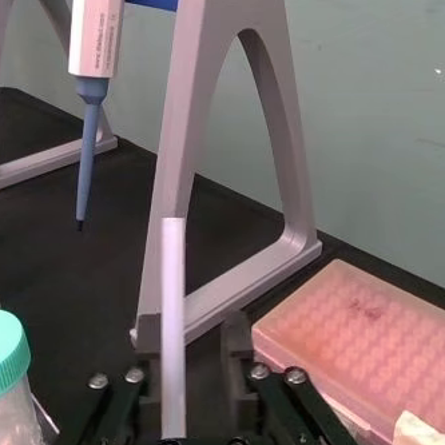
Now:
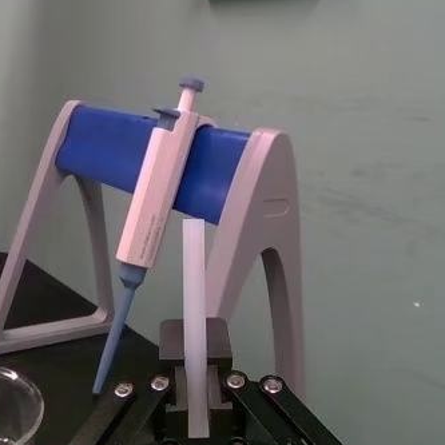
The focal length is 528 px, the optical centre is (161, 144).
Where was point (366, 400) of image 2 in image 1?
[385, 175]
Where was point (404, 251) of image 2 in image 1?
[423, 14]
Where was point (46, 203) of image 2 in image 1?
[1, 25]
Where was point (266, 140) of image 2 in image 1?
out of view
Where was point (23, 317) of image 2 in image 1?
[19, 149]
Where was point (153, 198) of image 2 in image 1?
out of view
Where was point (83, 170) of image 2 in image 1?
out of view
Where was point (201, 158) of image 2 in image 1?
out of view
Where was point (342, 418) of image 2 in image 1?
[361, 195]
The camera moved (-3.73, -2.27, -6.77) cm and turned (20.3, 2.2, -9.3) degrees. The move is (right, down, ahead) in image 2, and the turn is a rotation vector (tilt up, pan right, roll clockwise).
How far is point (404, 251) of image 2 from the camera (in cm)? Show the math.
Same point in image 1: (423, 14)
Lens distortion: small
Corrected for the turn = (423, 14) rotated by (-20.3, -2.2, 9.3) degrees = (398, 245)
Shift in x = 398 − 404 = -6 px, too small to triangulate
Estimated depth ≈ 66.4 cm
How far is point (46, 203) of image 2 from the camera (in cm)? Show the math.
Same point in image 1: (1, 25)
Lens distortion: small
Corrected for the turn = (1, 25) rotated by (-20.3, -2.2, 9.3) degrees = (-11, 188)
Shift in x = -11 − 46 = -57 px
Pixels from centre = -11 − 161 = -172 px
Depth = (focal length × move right − pixels from centre × move ahead) ÷ shift = (528 × (-3.73) − (-172) × (-6.77)) ÷ (-57) = (-1969.44 − 1164.44) ÷ (-57) = -3133.88 ÷ (-57) = 55.0 cm
